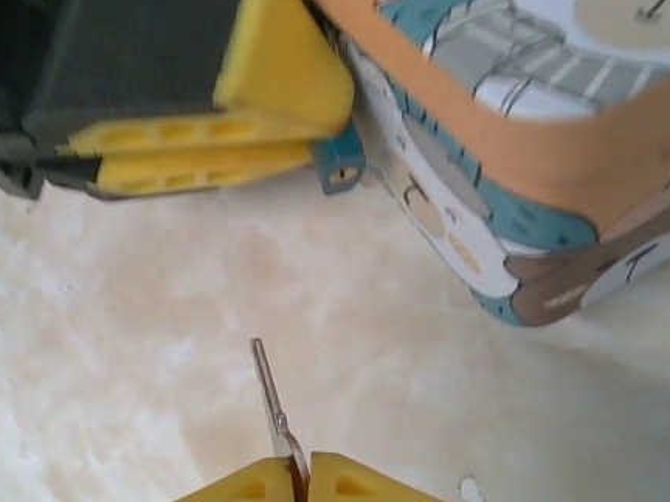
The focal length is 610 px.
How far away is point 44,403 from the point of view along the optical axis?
225 mm

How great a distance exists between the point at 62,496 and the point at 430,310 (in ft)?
0.465

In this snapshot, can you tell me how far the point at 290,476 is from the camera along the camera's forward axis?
0.272 ft

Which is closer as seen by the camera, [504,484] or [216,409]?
[504,484]

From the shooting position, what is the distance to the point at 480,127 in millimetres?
101

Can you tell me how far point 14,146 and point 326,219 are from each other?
0.115 meters

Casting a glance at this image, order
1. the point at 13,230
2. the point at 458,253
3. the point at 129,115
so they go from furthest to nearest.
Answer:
the point at 13,230 > the point at 458,253 > the point at 129,115

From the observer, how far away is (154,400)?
0.208m

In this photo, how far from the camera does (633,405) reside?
15.8 centimetres

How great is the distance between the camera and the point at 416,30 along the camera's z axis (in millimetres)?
109

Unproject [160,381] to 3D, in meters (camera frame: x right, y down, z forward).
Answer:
(-0.062, 0.046, 0.211)

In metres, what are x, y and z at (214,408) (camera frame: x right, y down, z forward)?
(-0.040, 0.052, 0.199)

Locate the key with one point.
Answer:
[272, 394]

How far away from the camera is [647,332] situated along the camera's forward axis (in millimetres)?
164

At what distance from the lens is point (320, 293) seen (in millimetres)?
204

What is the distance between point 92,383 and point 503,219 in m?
0.171

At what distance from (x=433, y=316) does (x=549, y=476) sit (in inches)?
2.11

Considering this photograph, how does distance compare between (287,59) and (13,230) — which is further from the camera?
(13,230)
